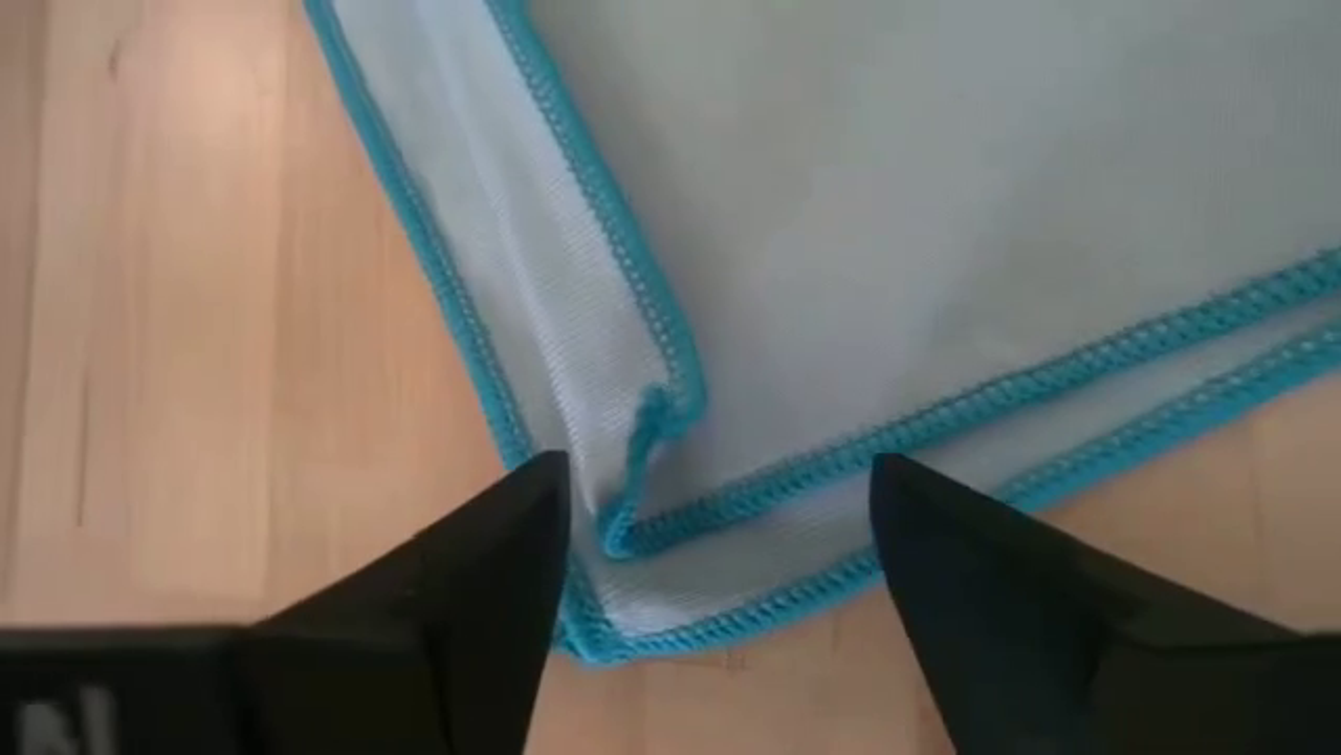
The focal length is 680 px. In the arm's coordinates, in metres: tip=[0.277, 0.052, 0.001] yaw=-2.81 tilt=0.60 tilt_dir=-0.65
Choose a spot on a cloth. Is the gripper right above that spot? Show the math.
Cloth: pixel (937, 223)
Where the gripper would land: (750, 488)
Offset right in the picture ~ 0.033 m
Offset up in the picture ~ 0.043 m
Picture right, in the arm's axes = (cos(yaw), sin(yaw)) = (cos(-2.81), sin(-2.81)) = (-0.946, -0.326)
Picture up, in the arm's axes = (-sin(yaw), cos(yaw)) = (0.326, -0.946)
Move = offset right * picture right + offset up * picture up = 0.033 * (-0.946, -0.326) + 0.043 * (0.326, -0.946) = (-0.017, -0.051) m
New position = tip + move = (0.277, 0.052) + (-0.017, -0.051) = (0.260, 0.001) m
Distance to move = sqrt((-0.017)**2 + (-0.051)**2) = 0.054 m
Lined up (within 0.02 m)? 0.054 >= 0.02, so no
